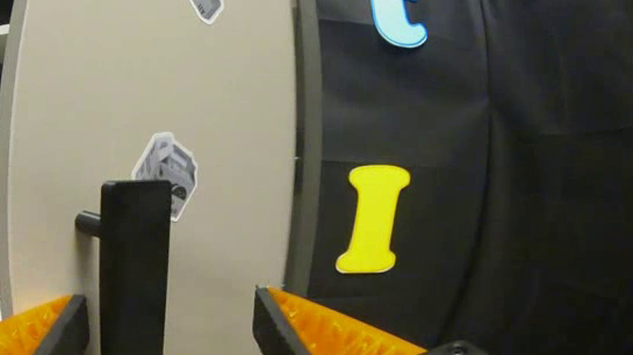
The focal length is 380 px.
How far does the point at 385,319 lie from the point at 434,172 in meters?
0.459

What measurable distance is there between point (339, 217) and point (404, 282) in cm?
29.3

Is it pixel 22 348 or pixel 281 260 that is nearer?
pixel 22 348

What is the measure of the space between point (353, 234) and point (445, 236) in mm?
271

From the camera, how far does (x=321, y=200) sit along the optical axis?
3.016ft

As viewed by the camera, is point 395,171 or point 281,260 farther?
point 395,171

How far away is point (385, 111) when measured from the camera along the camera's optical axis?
92.8 cm

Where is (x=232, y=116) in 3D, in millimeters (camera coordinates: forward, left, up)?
(218, 50, 42)

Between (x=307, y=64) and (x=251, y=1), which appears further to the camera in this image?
(x=307, y=64)

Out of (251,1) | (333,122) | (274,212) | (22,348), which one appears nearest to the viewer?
(22,348)

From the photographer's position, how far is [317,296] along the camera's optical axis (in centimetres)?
93.9

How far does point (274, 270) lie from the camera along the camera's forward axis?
0.967ft

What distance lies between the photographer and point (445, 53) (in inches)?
36.97

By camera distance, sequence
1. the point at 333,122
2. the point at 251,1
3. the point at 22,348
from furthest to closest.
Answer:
the point at 333,122, the point at 251,1, the point at 22,348

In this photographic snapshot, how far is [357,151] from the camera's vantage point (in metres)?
0.924

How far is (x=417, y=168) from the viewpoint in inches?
37.34

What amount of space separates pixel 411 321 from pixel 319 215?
0.475m

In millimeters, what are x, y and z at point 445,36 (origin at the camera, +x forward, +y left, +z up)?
(937, -398, 408)

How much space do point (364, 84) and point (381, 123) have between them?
0.389 ft

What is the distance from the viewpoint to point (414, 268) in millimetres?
971

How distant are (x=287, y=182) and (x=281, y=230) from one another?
0.142 feet

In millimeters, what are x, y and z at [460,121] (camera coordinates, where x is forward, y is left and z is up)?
(955, -407, 150)

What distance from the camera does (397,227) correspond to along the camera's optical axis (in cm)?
95.4
